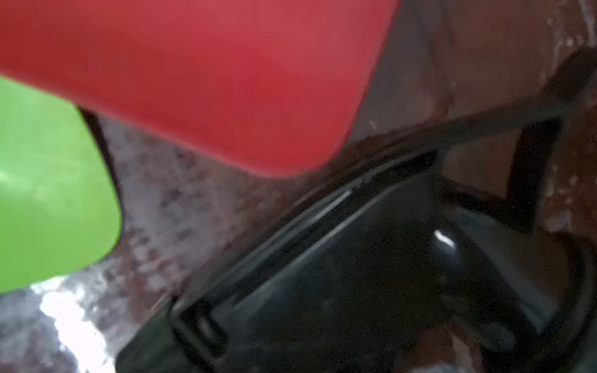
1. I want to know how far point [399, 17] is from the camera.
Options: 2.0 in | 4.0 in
4.0 in
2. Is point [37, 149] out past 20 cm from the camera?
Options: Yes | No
No
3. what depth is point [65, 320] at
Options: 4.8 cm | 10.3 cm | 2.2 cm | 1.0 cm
10.3 cm
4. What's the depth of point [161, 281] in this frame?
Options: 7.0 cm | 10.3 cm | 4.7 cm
10.3 cm
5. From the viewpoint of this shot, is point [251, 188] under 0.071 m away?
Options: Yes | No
No
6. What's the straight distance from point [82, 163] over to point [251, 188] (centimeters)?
3.2 cm.
